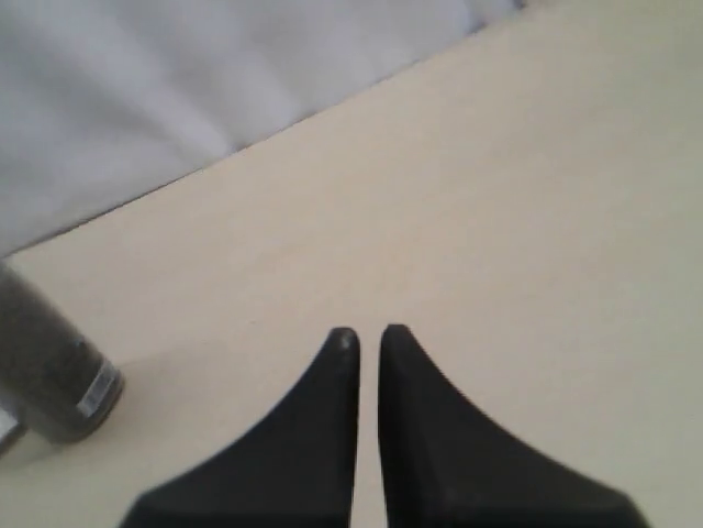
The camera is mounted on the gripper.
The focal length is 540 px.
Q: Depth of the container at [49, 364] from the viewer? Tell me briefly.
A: Looks like 368 mm.
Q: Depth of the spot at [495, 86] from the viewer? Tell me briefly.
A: Looks like 545 mm.
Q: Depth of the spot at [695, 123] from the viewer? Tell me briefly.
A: Looks like 391 mm.
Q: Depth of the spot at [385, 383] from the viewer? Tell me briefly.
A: Looks like 99 mm.
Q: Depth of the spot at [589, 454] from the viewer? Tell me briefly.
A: Looks like 251 mm.
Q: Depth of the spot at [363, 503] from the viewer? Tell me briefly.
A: Looks like 287 mm.
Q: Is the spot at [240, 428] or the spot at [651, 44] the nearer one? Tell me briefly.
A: The spot at [240, 428] is closest.
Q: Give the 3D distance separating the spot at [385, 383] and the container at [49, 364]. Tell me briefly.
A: That's roughly 345 mm.
